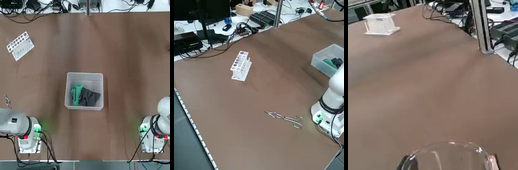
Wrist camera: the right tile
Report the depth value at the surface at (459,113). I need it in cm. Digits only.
66
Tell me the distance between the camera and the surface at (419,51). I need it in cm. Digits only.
112
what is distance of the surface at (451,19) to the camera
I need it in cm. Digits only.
143
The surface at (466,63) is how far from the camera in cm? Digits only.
90
